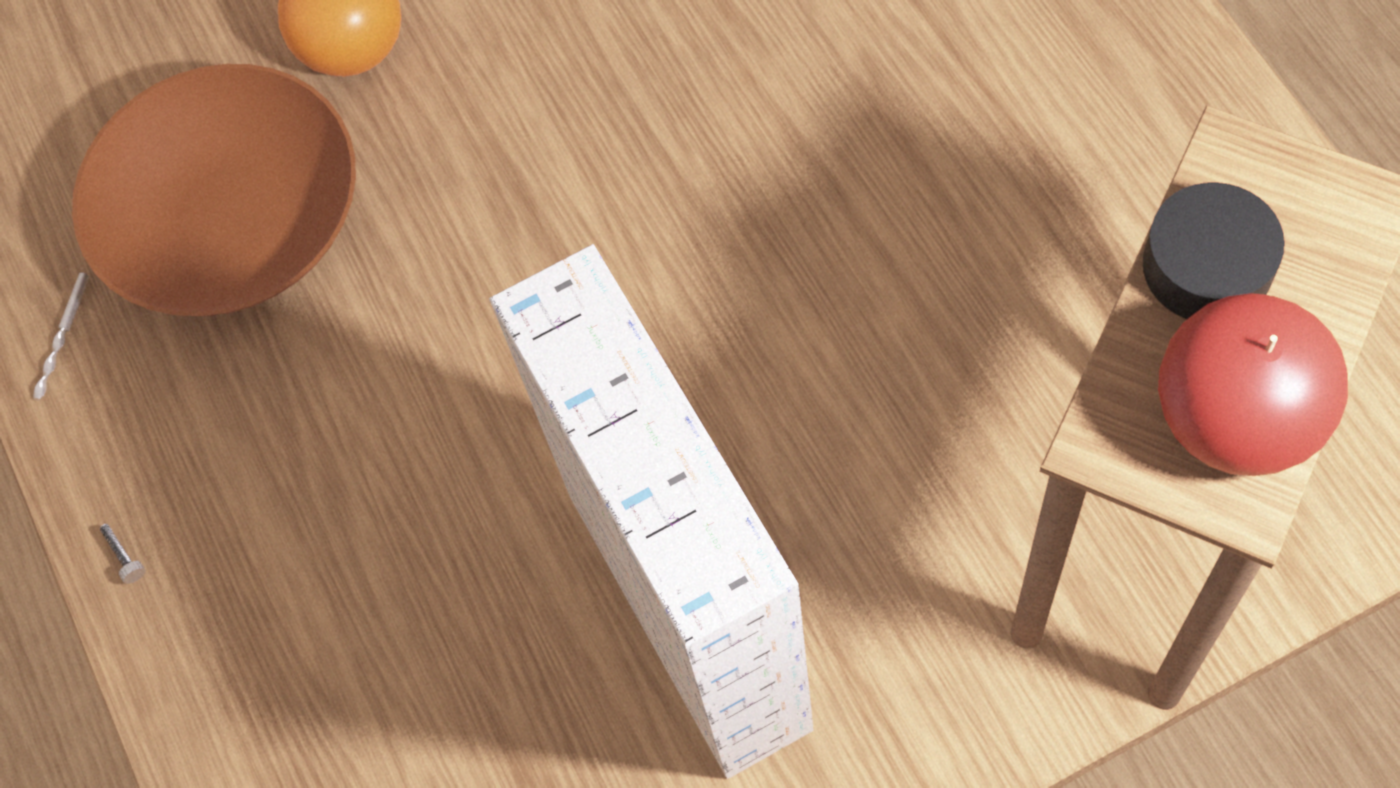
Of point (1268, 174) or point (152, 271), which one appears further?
point (152, 271)

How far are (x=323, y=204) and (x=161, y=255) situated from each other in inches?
4.25

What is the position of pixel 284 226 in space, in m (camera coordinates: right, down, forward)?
(-0.264, -0.107, 1.205)

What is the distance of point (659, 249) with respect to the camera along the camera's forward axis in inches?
46.50

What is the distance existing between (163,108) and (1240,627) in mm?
736

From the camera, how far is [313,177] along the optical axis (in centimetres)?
121.1

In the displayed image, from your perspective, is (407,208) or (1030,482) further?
(407,208)

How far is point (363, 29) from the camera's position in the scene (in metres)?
1.198

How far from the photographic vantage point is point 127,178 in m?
1.211

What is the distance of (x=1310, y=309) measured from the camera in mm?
812

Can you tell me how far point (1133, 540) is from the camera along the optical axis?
108.2 centimetres

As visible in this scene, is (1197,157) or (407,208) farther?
(407,208)

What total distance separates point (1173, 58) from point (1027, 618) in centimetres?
40.6

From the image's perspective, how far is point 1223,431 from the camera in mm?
738

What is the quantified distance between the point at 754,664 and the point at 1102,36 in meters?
0.543

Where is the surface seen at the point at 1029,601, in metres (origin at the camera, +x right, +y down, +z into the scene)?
(0.172, 0.108, 0.987)

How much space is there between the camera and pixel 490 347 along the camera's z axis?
1163mm

